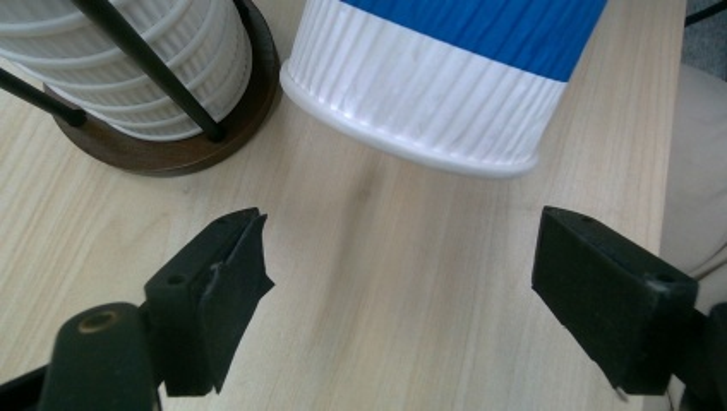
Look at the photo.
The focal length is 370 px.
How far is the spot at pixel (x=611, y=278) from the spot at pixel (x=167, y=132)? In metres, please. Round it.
It comes to 0.17 m.
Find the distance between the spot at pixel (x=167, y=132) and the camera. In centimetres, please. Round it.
Depth: 16 cm.
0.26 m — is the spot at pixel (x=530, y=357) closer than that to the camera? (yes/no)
Yes.
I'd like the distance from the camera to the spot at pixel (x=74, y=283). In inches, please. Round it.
It's roughly 7 in from the lens.
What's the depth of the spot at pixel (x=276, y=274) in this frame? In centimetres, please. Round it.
Somewhere near 17 cm.
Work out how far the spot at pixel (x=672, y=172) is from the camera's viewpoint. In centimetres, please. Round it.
The camera is 27 cm from the spot at pixel (x=672, y=172).
